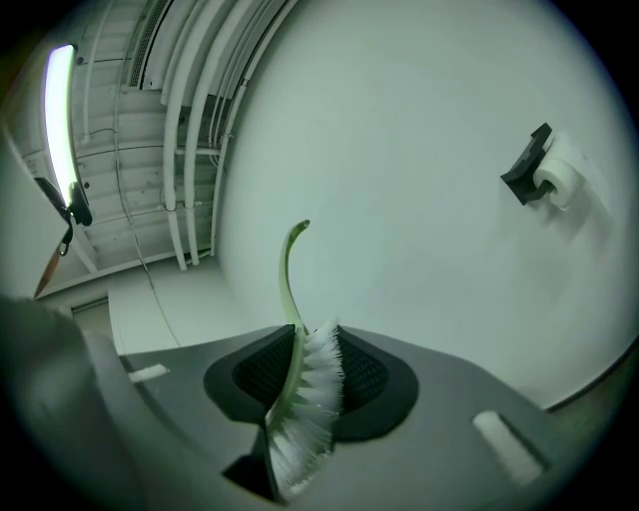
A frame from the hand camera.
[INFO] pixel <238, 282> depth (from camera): 144 cm
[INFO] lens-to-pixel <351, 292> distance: 59 cm
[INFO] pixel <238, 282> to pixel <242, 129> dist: 138 cm
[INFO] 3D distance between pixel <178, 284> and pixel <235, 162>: 159 cm
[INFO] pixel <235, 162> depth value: 102 cm
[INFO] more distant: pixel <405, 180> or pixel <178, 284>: pixel <178, 284>
